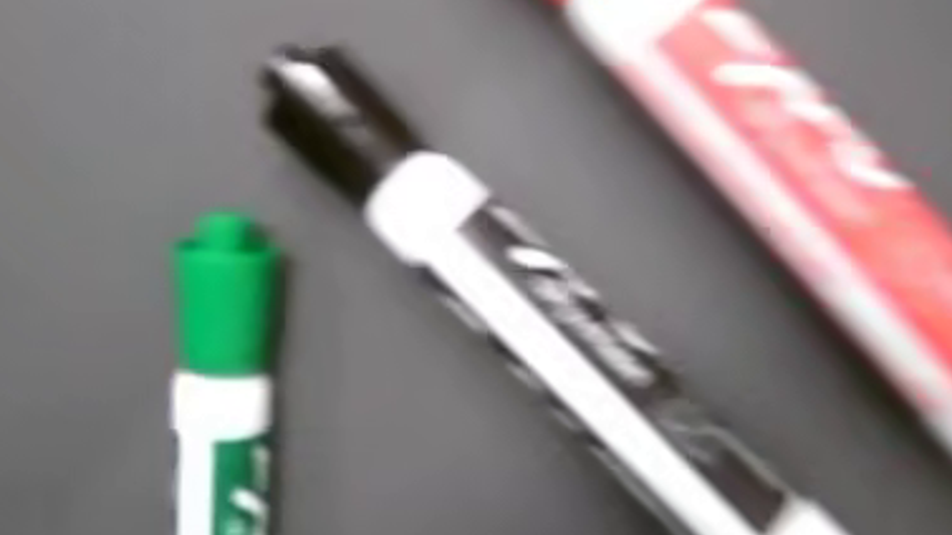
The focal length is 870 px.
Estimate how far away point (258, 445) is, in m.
0.17
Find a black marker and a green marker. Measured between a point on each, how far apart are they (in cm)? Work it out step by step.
Black marker: at (582, 346), depth ≈ 14.3 cm
Green marker: at (228, 533), depth ≈ 17.1 cm
Gap in the image plane ≈ 7.3 cm
Depth gap = 17.1 - 14.3 = 2.8 cm
Distance = sqrt(gap in the image plane^2 + depth gap^2) = sqrt(7.3^2 + 2.8^2) = 7.8 cm
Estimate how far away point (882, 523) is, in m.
0.15
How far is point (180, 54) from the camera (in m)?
0.17
